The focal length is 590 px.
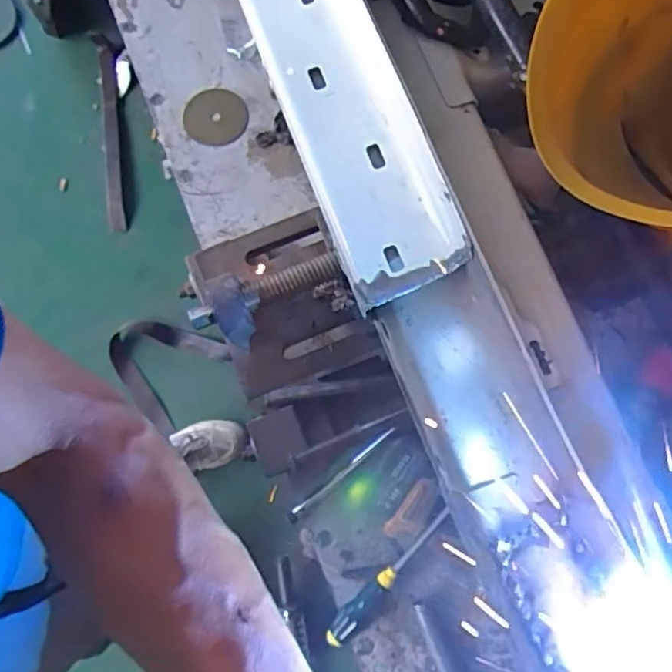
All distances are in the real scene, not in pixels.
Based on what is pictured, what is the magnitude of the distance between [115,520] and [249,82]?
0.881 meters

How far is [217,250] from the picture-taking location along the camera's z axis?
0.658 metres

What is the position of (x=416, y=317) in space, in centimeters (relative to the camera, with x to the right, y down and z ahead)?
(5.8, -1.4, 41.8)

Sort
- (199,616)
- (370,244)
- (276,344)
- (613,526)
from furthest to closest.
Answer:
(276,344) → (370,244) → (613,526) → (199,616)

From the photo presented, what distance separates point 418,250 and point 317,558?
54.8 centimetres

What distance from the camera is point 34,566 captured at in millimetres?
668

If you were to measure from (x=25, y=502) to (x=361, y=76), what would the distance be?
0.360m

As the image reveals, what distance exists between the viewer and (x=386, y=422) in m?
0.796

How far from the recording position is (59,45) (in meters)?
1.787

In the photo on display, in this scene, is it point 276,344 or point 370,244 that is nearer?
point 370,244

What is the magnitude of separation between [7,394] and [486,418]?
0.289m

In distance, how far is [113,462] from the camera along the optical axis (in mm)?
293

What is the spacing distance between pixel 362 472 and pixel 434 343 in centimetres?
44.2

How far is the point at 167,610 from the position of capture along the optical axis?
0.278 meters

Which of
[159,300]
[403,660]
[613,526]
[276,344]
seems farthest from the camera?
[159,300]

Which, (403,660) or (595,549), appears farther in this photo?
(403,660)

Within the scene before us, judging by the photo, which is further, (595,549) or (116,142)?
(116,142)

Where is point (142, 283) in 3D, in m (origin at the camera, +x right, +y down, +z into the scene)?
(-0.501, -0.135, 1.524)

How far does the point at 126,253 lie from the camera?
1.566m

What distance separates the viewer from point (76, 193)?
1649mm

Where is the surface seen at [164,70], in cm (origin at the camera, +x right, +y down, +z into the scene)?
(-29.8, -46.2, 101.9)

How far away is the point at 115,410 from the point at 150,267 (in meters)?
1.297

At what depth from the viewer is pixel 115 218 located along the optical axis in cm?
160.8
